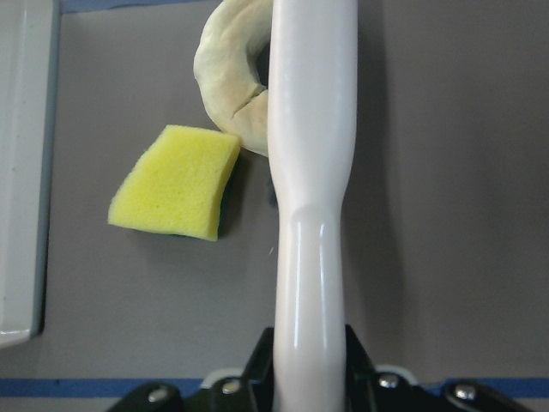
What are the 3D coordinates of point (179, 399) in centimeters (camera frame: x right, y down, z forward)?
(-2.5, 5.0, 10.4)

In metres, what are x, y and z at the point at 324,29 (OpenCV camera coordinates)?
(0.020, -0.073, 0.163)

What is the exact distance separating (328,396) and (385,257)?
0.106 metres

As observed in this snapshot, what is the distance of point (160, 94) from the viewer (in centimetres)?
24.4

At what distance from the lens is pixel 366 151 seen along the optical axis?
0.226m

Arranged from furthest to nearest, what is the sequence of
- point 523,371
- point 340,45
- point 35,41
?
point 35,41, point 523,371, point 340,45

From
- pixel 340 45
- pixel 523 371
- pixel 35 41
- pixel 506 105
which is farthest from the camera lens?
pixel 35 41

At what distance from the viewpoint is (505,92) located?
223mm

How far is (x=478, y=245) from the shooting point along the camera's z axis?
0.212 meters

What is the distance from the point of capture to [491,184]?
0.216 metres

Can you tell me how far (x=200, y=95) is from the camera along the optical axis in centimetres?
24.1

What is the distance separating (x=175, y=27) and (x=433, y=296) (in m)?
0.221

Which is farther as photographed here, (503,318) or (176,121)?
(176,121)

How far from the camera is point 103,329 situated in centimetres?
22.4

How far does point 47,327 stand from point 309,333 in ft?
0.573

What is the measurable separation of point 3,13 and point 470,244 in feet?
1.067

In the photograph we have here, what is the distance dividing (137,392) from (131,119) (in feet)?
0.592

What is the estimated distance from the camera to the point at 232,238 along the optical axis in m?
0.225

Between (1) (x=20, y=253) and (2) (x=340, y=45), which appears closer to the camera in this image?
(2) (x=340, y=45)

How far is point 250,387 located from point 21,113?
0.770 ft

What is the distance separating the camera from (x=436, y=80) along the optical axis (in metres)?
0.228

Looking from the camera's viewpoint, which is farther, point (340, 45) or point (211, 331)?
point (211, 331)

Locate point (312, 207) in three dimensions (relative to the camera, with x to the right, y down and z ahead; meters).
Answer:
(0.014, 0.000, 0.148)
